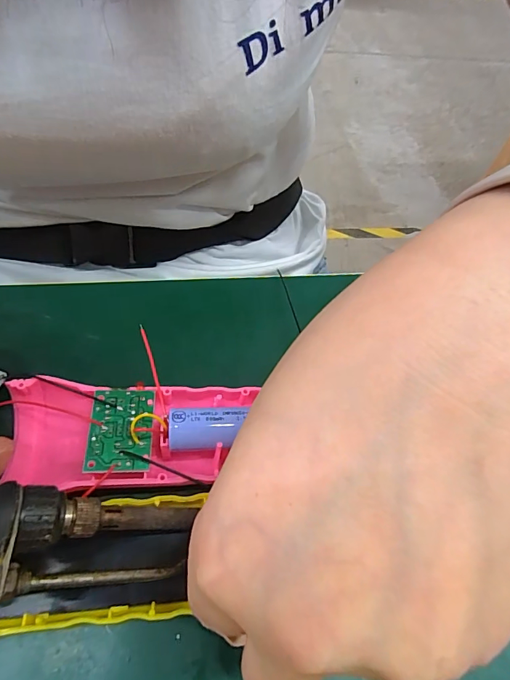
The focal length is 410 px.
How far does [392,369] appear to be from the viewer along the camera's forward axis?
0.271ft

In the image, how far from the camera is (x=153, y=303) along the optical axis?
0.815ft

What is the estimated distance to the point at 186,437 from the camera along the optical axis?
0.17 m

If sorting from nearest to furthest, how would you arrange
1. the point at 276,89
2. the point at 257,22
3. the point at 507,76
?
the point at 257,22 → the point at 276,89 → the point at 507,76

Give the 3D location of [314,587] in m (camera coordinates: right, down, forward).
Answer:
(0.012, 0.048, 0.079)

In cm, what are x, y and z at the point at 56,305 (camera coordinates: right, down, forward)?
(-11.5, -2.0, 23.7)

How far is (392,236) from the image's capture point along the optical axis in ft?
4.37

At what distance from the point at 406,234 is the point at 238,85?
1339mm

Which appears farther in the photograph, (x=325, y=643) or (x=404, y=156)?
(x=404, y=156)

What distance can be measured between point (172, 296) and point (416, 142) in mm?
1697

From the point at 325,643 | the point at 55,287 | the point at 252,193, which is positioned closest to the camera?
the point at 325,643

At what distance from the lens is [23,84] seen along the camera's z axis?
0.467 feet

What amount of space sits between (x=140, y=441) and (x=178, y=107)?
13.1 cm

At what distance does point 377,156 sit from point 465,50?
3.387 feet

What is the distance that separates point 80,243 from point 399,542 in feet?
0.81

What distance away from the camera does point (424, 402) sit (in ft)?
0.26

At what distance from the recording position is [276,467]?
0.286 feet

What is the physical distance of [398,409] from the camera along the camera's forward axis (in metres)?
0.08

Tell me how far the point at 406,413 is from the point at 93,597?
133mm

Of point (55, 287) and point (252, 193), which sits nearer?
point (55, 287)

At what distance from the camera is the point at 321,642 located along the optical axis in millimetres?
78

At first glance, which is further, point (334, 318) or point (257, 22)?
point (257, 22)

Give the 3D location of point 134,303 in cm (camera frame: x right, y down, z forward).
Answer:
(-7.2, -2.2, 24.6)
